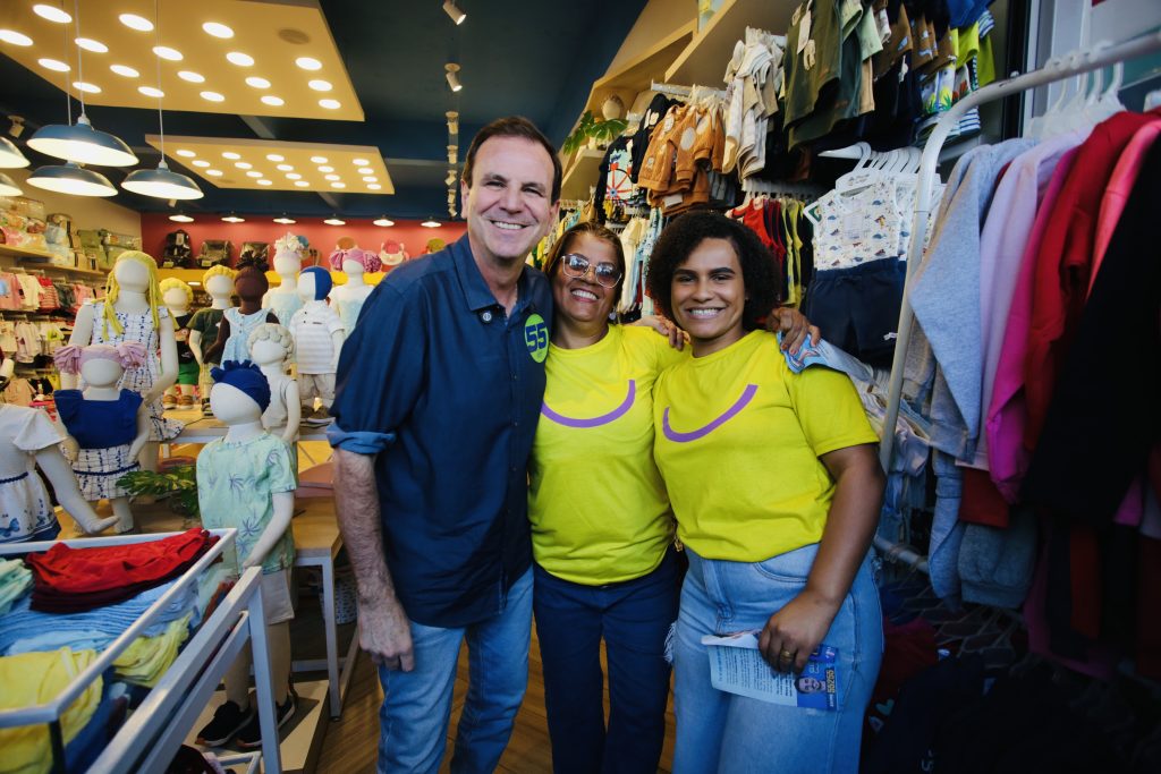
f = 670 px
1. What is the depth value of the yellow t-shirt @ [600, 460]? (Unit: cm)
The depth is 141.5 centimeters.
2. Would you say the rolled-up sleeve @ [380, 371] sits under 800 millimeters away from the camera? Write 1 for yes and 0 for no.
0
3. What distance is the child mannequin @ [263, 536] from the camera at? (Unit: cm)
The child mannequin @ [263, 536] sits about 180.2 centimeters away.
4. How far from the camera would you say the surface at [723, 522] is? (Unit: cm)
121.9 centimeters or so.
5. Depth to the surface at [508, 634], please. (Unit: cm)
148.8 centimeters, roughly.
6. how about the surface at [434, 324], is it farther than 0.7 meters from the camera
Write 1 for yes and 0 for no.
1
